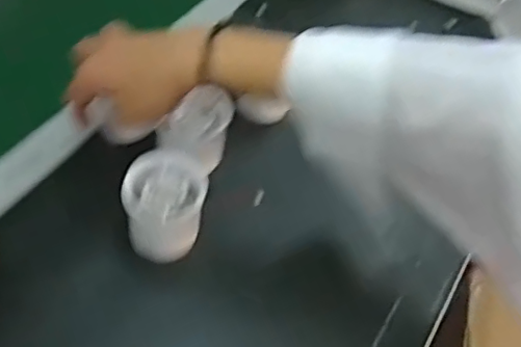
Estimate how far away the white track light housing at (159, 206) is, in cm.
44.5
